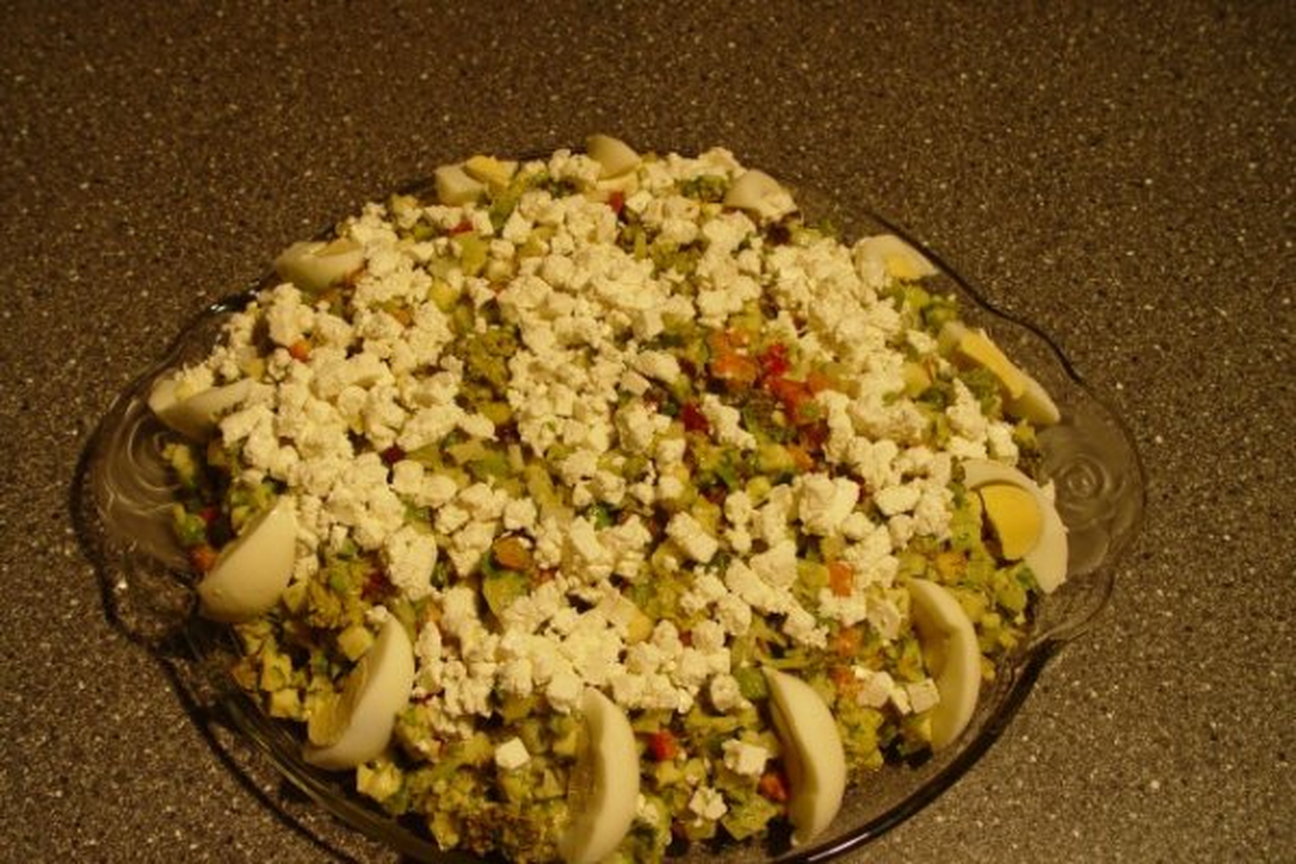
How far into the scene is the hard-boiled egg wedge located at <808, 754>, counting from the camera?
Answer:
roughly 57.0 cm
